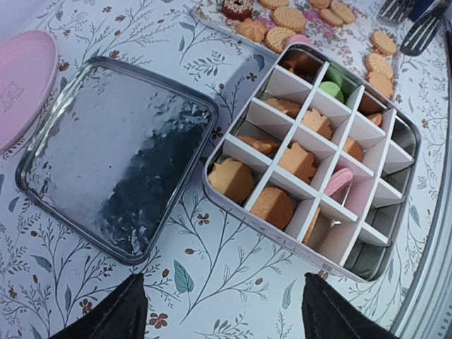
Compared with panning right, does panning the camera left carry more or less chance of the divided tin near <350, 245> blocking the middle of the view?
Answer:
less
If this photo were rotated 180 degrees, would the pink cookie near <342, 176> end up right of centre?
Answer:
no
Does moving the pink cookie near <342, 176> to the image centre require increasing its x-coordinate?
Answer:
no
